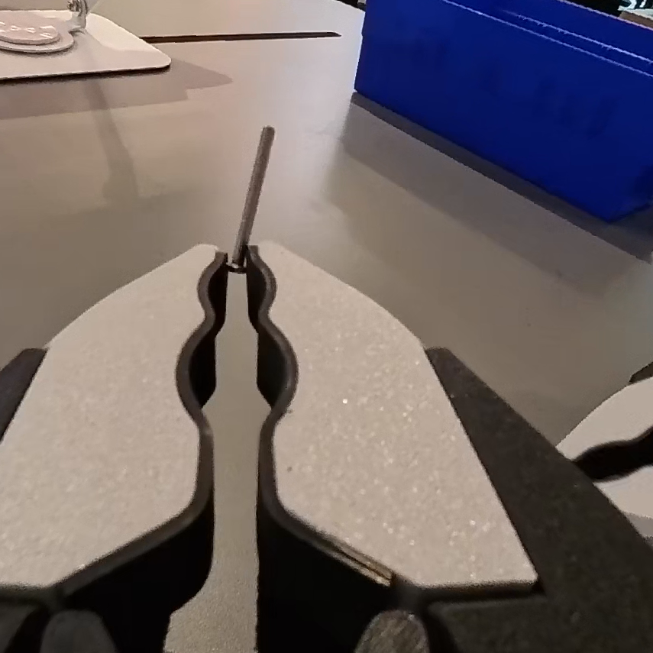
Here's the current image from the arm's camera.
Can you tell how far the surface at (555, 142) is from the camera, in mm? 481 millimetres.
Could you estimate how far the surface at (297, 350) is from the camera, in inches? 3.8 inches.
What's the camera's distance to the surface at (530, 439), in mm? 85 millimetres.
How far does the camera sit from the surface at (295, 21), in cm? 76.7 centimetres.
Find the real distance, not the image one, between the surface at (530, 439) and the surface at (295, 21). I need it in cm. 79.6 centimetres.
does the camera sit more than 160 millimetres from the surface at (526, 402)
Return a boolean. True
